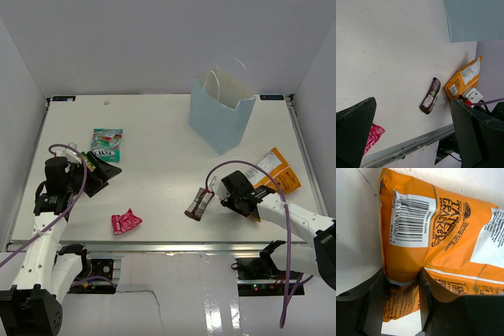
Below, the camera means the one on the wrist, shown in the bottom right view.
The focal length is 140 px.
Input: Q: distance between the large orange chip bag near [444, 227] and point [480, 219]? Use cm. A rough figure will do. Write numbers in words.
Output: Four centimetres
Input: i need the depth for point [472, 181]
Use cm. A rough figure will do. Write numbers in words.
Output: Fifteen centimetres
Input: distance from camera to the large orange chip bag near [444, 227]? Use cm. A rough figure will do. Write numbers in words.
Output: Twelve centimetres
